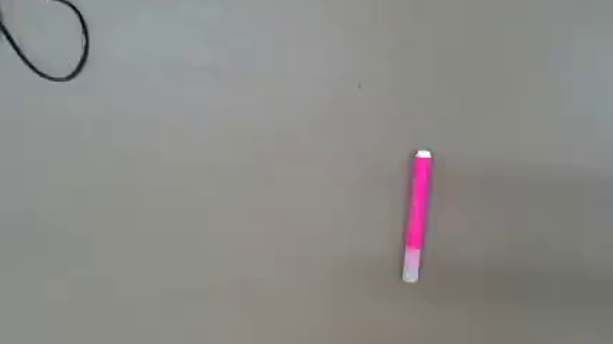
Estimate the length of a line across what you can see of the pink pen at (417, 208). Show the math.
Actual size ≈ 13.2 cm
Opposite edges: (411, 281), (423, 150)
Size in the image = √((423 − 411)² + (281 − 150)²) = 132 px
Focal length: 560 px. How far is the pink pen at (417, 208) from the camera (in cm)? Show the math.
Distance = focal length × actual size ÷ size in the image = 560 × 13.2 ÷ 132 = 56.0 cm
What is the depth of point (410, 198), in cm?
55.6
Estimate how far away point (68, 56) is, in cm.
53.2
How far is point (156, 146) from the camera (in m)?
0.551
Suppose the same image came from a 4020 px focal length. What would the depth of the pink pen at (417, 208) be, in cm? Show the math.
Distance = focal length × actual size ÷ size in the image = 4020 × 13.2 ÷ 132 = 402.0 cm
